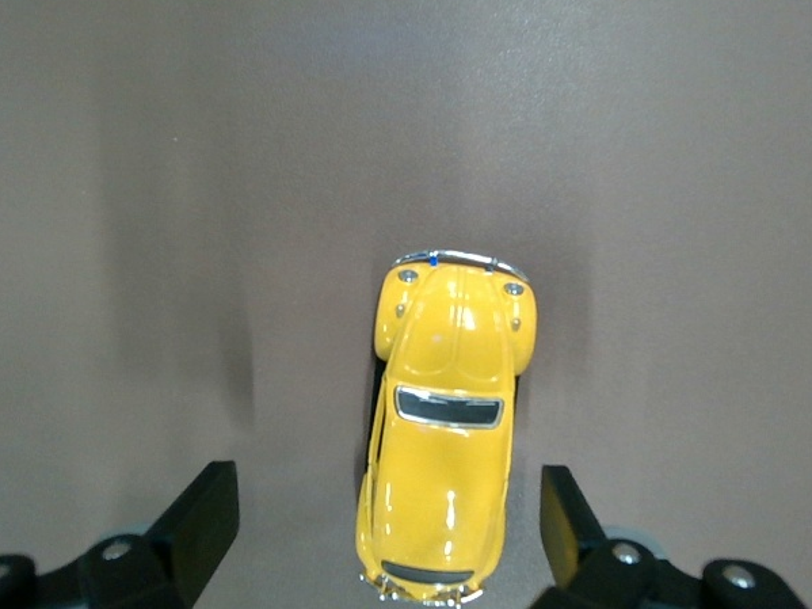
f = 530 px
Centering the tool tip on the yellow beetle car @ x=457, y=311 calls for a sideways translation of 0.018 metres to the right.
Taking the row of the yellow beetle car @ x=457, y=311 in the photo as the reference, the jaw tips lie below it.
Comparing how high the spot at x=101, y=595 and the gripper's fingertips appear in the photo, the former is lower.
